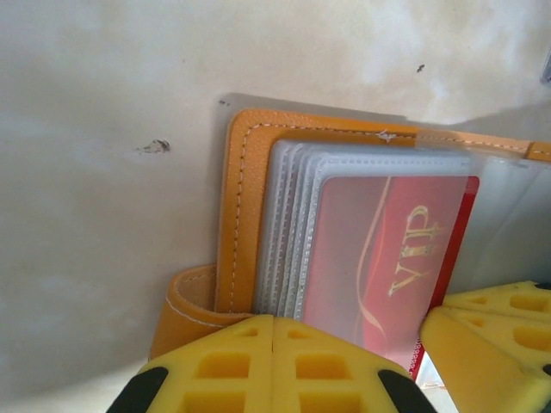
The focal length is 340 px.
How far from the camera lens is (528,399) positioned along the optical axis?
82mm

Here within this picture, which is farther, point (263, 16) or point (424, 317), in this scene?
point (424, 317)

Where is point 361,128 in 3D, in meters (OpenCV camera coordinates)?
(0.025, -0.022, 0.091)

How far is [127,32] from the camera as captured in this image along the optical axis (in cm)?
6.6

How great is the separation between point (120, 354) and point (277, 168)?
63mm

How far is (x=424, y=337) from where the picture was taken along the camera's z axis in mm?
115

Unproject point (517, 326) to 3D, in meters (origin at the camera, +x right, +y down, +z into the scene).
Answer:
(0.072, 0.034, 0.098)

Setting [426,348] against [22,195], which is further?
[426,348]

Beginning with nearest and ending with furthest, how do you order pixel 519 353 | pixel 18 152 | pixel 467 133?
pixel 18 152 → pixel 519 353 → pixel 467 133

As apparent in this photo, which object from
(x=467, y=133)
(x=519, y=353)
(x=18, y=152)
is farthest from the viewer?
(x=467, y=133)

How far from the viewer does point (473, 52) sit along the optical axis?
0.10m

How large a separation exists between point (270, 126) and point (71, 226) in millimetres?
50

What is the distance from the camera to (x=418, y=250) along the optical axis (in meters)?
0.10

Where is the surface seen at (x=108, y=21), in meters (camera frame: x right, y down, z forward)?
(-0.031, -0.036, 0.064)

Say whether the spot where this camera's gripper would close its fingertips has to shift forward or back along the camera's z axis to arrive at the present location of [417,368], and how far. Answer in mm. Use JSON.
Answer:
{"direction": "forward", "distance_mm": 32}

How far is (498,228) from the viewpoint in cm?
12.3

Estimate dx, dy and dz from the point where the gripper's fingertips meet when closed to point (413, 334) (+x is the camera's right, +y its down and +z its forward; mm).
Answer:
(49, 9, 22)

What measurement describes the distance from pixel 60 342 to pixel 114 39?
0.228 ft

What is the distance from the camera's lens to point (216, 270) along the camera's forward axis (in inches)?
3.50

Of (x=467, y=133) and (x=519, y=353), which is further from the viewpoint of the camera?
(x=467, y=133)

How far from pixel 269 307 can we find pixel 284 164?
0.126 feet

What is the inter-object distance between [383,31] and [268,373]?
8.8cm

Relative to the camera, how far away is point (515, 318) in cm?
10.1

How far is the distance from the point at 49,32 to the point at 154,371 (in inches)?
2.56

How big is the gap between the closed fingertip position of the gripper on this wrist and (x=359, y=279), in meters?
0.03

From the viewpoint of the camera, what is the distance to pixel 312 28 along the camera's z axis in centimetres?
8.1

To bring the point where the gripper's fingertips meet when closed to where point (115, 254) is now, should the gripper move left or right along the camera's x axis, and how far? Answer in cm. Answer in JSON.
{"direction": "left", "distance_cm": 3.7}
